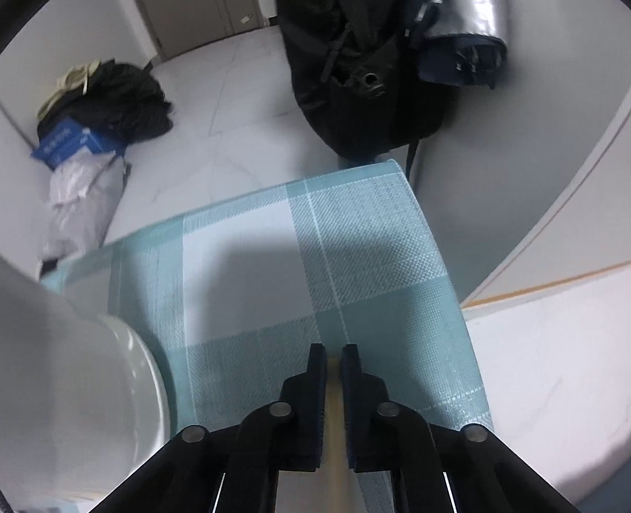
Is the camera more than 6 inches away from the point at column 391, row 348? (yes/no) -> No
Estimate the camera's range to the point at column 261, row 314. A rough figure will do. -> 0.15 metres
